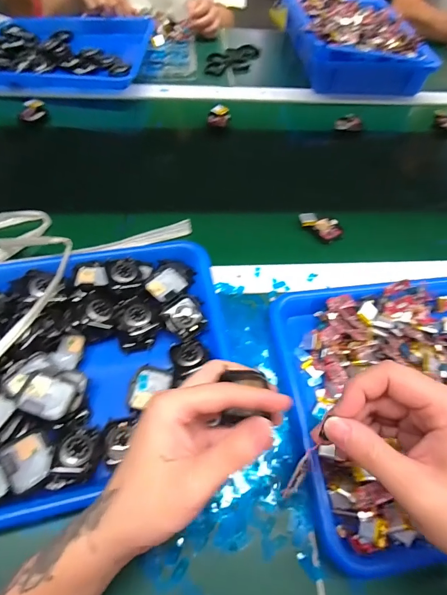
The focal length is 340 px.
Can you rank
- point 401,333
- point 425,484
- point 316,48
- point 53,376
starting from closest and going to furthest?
1. point 425,484
2. point 53,376
3. point 401,333
4. point 316,48

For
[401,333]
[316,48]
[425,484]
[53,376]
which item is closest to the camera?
[425,484]

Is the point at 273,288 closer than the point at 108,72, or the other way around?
the point at 273,288

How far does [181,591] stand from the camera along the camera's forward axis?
0.268m

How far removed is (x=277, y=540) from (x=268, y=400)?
14.7 cm

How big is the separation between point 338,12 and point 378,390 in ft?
2.803

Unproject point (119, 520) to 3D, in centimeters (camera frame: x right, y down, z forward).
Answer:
(-5.8, 12.4, 19.6)

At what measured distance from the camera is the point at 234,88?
0.649 meters

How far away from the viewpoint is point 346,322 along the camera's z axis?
1.183ft

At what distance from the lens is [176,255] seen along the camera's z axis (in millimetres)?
403

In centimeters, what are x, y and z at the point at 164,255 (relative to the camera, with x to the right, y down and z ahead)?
(-6.9, -4.9, 40.2)

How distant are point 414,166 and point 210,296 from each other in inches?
52.94

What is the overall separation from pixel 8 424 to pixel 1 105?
58.7cm

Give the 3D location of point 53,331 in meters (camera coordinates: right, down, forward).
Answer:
(-0.163, 0.032, 0.335)

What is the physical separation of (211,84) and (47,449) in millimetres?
652

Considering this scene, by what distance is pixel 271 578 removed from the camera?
0.909 ft

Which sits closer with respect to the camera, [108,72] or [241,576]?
[241,576]

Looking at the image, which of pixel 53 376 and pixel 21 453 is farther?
pixel 53 376

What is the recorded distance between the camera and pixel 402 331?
0.368 m

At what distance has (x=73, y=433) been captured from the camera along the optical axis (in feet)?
1.002

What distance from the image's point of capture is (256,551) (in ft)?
0.937

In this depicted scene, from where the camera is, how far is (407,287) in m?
0.381

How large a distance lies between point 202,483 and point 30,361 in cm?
22.2
